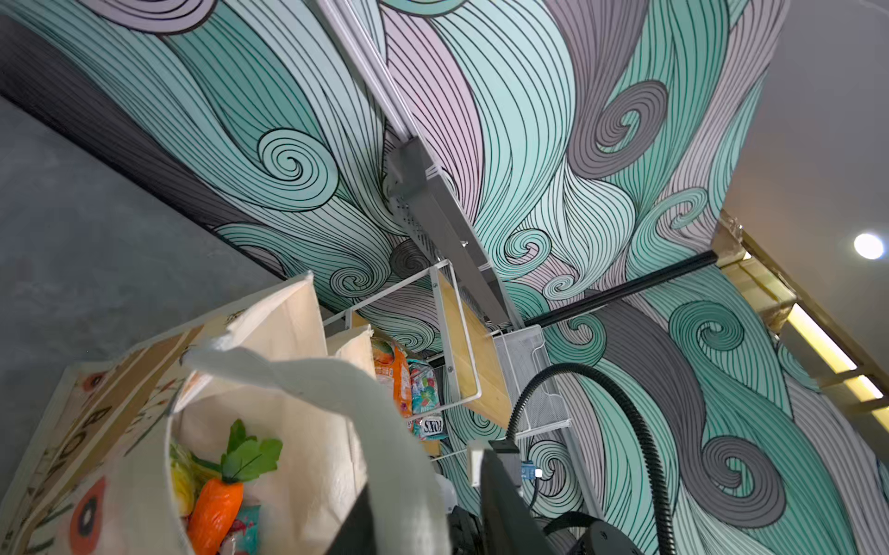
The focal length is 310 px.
how far left right up down to get on the carrot @ column 220, row 498
(Unit: mm) Return JSON. Count right and down as positive. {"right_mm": -210, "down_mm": 223}
